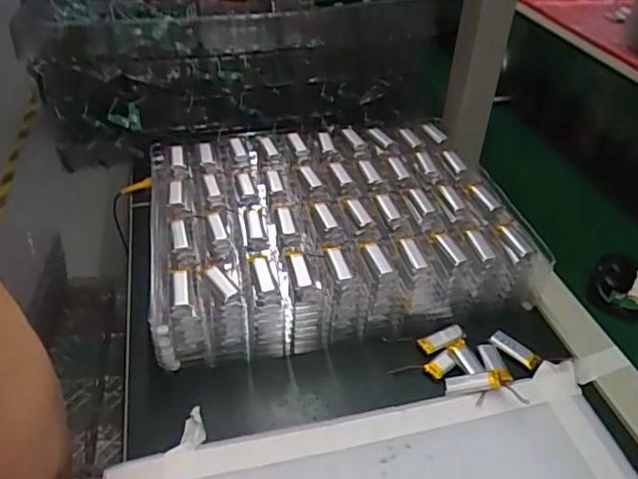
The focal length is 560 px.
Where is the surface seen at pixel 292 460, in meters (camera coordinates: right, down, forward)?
(-0.017, 0.146, 0.367)

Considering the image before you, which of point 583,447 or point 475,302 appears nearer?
point 583,447

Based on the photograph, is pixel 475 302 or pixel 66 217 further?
pixel 66 217

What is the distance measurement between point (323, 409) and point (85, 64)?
0.439m

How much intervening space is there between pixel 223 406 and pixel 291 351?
0.070 meters

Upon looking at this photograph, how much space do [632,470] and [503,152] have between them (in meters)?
0.646

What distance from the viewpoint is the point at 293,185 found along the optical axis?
1.808ft

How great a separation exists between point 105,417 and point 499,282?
53.2 centimetres

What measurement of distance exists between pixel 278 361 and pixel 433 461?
0.142 metres

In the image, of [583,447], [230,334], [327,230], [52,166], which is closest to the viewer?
[583,447]

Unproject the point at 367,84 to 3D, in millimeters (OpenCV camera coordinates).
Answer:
(61, -195, 697)

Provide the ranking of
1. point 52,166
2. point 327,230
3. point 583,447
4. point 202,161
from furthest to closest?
1. point 52,166
2. point 202,161
3. point 327,230
4. point 583,447

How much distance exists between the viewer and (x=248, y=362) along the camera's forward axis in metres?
0.444

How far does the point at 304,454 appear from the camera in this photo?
1.223 ft

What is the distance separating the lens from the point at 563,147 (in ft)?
3.879

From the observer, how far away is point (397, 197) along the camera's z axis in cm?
53.8

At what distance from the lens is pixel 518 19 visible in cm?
109.7

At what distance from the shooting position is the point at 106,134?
635mm

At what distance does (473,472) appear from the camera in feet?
1.191

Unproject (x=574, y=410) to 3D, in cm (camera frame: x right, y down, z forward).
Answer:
(18.6, 12.4, 40.0)

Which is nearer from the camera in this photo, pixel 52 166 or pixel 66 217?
pixel 52 166

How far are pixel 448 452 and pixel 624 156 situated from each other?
2.775 ft

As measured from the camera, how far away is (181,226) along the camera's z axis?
0.470m
